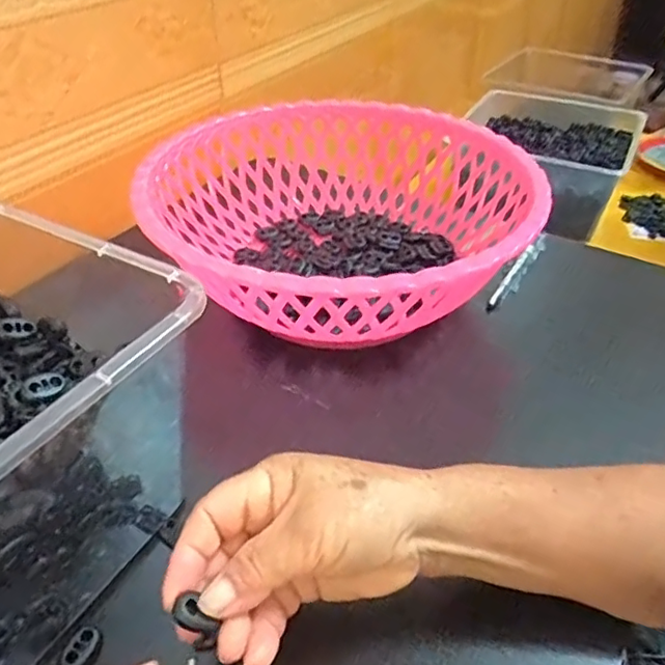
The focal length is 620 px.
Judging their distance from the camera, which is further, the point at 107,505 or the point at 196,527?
the point at 107,505

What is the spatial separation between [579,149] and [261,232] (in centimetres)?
72.8

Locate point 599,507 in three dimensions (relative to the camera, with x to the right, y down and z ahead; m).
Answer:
(0.124, 0.081, 0.286)

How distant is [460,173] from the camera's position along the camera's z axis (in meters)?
0.542

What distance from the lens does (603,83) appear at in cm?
207.7

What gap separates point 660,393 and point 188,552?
3.527 feet

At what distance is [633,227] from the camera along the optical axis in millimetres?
1009

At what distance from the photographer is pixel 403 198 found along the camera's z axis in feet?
1.903

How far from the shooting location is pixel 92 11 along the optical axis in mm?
504

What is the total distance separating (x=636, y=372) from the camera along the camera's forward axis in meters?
1.093

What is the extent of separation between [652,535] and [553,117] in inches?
37.93

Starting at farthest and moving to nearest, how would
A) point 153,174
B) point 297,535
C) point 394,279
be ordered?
1. point 153,174
2. point 394,279
3. point 297,535

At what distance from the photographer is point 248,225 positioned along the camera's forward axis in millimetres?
562

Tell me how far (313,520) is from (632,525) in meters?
0.148

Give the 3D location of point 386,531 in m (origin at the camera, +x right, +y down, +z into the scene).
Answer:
(0.022, 0.083, 0.257)

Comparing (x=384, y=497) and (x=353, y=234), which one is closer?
(x=384, y=497)

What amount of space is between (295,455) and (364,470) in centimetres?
3.2

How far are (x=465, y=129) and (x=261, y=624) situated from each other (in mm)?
425

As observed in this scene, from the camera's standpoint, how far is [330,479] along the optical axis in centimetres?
26.6

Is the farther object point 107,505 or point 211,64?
point 211,64

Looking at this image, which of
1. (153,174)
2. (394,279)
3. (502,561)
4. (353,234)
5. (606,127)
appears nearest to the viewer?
(502,561)

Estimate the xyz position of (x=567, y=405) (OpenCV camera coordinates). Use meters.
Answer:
(0.452, 0.139, 1.182)

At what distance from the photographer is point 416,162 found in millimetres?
568
